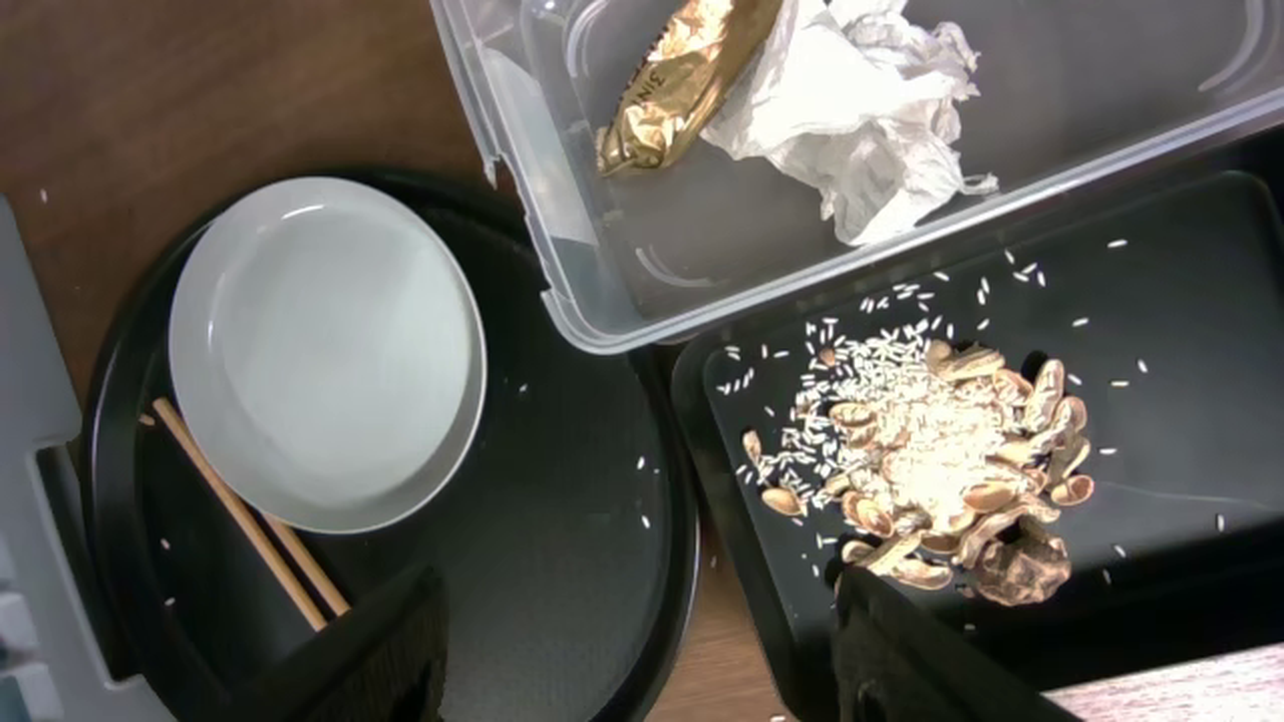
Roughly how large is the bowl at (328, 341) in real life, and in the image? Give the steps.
Physical size ≈ 18.9 cm
Edges: (327, 179), (327, 532)
Size in pixels = 532 - 179 = 353 px
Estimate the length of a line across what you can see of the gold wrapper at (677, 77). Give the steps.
Physical size ≈ 3.8 cm
Edges: (647, 57), (718, 105)
Size in pixels = sqrt((718 - 647)^2 + (105 - 57)^2) = 86 px
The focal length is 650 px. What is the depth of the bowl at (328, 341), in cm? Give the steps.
Depth = focal length * physical size / size in pixels = 650 * 18.9 / 353 = 34.8 cm
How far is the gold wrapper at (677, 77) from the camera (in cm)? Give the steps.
Depth = focal length * physical size / size in pixels = 650 * 3.8 / 86 = 28.7 cm
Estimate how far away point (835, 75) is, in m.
0.25
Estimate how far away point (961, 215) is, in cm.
20.9
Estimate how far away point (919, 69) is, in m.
0.26
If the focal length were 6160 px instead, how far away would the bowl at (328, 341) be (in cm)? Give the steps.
Depth = focal length * physical size / size in pixels = 6160 * 18.9 / 353 = 329.8 cm
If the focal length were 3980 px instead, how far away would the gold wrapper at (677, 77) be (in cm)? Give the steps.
Depth = focal length * physical size / size in pixels = 3980 * 3.8 / 86 = 175.9 cm
